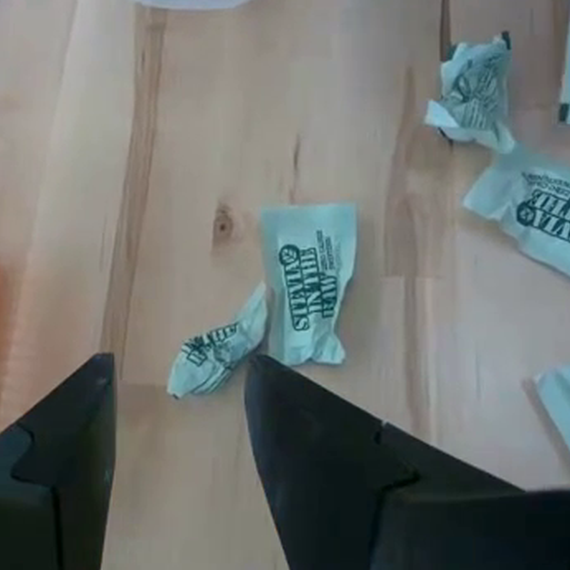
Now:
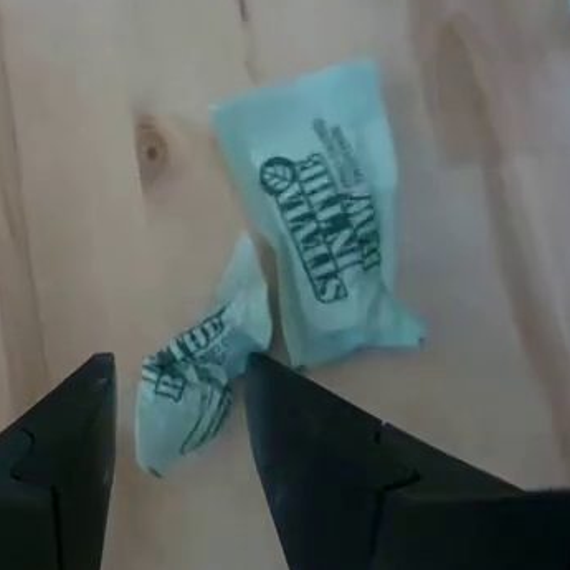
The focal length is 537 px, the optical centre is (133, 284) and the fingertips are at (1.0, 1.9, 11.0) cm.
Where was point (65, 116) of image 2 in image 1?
[178, 195]
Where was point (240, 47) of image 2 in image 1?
[289, 182]
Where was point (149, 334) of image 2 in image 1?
[193, 326]
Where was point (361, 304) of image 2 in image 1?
[314, 335]
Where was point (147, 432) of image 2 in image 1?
[177, 377]
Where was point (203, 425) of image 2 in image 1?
[208, 383]
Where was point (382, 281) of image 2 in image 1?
[331, 325]
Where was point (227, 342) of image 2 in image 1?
[235, 340]
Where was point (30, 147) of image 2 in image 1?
[153, 207]
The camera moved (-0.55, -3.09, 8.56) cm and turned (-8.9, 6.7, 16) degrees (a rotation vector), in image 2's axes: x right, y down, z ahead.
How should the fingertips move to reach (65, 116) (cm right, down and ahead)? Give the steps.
Same point in image 1: (178, 195)
Lens distortion: small, but there's too little parallax to triangulate reliably
Depth by eye ~ 13.7 cm
Right of the camera = (x - centre x) * depth / focal length = (65 - 133) * 13.7 / 537 = -1.7 cm
Down from the camera = (y - centre y) * depth / focal length = (116 - 284) * 13.7 / 537 = -4.3 cm
Offset = (right, down, depth) - fingertips = (-1.7, -4.3, 13.7) - (1.0, 1.9, 11.0) = (-2.7, -6.2, 2.7) cm
Is that point where the fingertips would close? no
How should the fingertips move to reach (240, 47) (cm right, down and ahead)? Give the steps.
Same point in image 1: (289, 182)
Lens distortion: small
Corrected for the turn = (289, 182) rotated by (8.9, -6.7, -16) degrees = (183, 65)
Parallax in x = 183 - 240 = -57 px
Pixels from centre = 183 - 133 = 50 px
Depth = (focal length * move right - pixels from centre * move ahead) / parallax = (537 * (-0.55) - 50 * 8.56) / (-57) = (-295.35 - 428) / (-57) = -723.35 / (-57) = 12.7 cm
Right of the camera = (x - centre x) * depth / focal length = (240 - 133) * 12.7 / 537 = 2.5 cm
Down from the camera = (y - centre y) * depth / focal length = (47 - 284) * 12.7 / 537 = -5.6 cm
Offset = (right, down, depth) - fingertips = (2.5, -5.6, 12.7) - (1.0, 1.9, 11.0) = (1.5, -7.5, 1.7) cm
Is that point where the fingertips would close? no
